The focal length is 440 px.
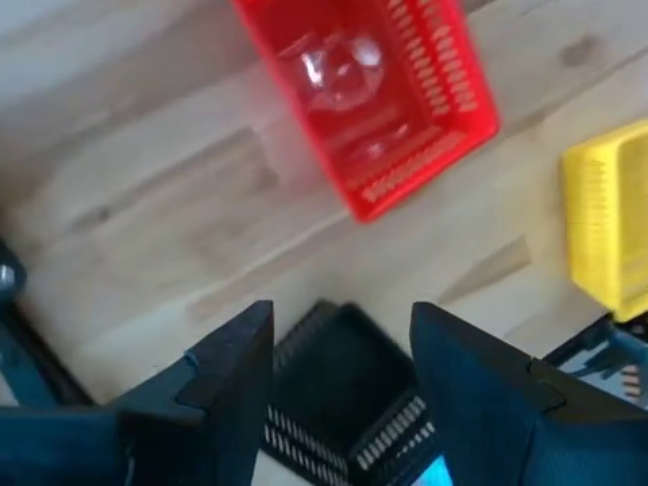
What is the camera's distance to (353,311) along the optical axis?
12.88 inches

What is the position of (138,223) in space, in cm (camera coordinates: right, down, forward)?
(-11.8, -1.2, 27.3)

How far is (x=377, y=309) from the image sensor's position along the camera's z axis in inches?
13.88

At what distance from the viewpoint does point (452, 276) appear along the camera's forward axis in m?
0.369

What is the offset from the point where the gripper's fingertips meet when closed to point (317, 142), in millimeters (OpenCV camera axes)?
(-10, -77, 140)

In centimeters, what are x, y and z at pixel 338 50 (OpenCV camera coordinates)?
(0.9, -12.5, 28.6)

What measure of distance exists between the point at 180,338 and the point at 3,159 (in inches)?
6.02

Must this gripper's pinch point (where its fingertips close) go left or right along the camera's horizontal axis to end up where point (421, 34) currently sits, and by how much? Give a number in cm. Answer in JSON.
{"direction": "right", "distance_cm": 5.3}

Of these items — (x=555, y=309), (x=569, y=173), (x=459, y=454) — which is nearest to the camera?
(x=459, y=454)

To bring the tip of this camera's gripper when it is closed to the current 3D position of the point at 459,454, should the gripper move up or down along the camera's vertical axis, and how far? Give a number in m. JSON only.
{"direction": "down", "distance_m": 0.019}

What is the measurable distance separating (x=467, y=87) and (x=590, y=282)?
0.222m

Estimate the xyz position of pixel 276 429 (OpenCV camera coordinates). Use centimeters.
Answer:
(-3.5, 13.4, 30.9)

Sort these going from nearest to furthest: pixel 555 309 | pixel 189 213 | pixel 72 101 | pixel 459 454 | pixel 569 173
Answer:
pixel 459 454 → pixel 72 101 → pixel 189 213 → pixel 569 173 → pixel 555 309

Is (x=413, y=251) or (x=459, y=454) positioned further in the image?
(x=413, y=251)

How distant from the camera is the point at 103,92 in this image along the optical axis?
0.814 ft

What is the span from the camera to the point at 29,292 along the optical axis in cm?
26.2

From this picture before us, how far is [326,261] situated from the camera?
0.325m

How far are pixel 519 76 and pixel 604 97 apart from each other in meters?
0.092

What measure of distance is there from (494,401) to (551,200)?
0.361 m

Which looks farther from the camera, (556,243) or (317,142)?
(556,243)

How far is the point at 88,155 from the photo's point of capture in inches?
10.00

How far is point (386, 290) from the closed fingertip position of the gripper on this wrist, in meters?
0.245

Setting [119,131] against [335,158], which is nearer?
[119,131]

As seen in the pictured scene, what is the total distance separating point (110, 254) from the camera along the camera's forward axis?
27.3cm

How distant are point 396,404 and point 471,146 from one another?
215mm

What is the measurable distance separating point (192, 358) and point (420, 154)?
0.250 m

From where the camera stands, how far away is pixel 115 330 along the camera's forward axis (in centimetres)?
28.6
